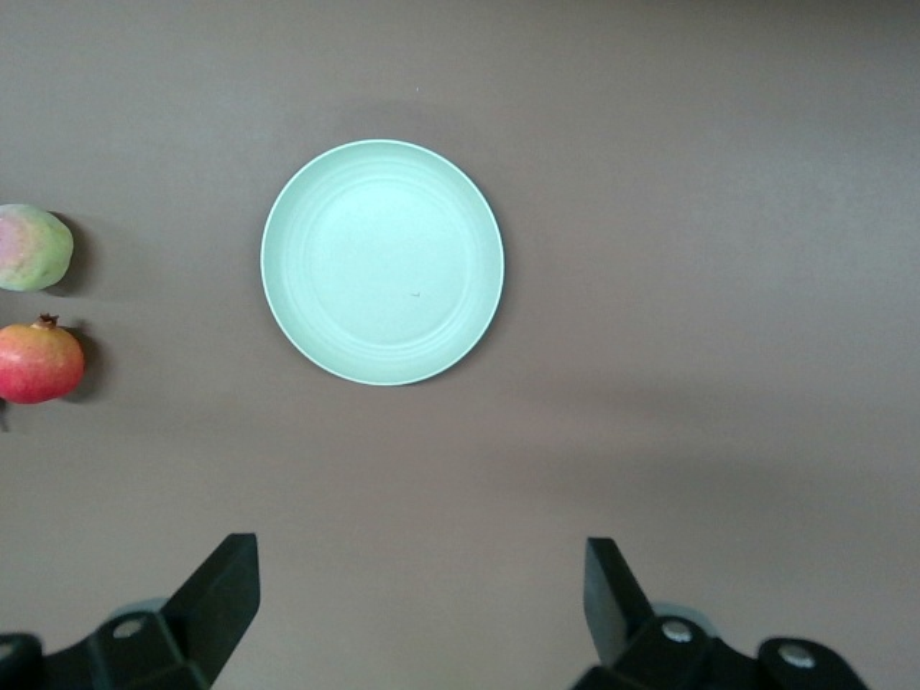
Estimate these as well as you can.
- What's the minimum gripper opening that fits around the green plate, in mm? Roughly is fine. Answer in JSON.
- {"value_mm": 226}
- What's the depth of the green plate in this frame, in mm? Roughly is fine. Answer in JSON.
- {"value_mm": 538}
